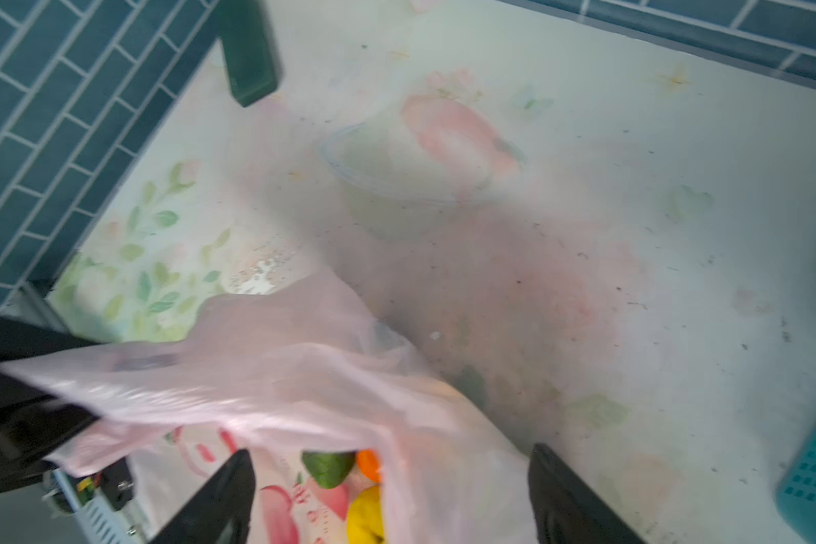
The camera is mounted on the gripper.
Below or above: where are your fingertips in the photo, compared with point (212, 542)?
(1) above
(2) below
(1)
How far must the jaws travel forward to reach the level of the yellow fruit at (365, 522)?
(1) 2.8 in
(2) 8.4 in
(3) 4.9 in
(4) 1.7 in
(3)
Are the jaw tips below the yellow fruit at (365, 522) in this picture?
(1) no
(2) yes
(1)
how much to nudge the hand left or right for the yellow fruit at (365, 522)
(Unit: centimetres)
left by 1.7 cm
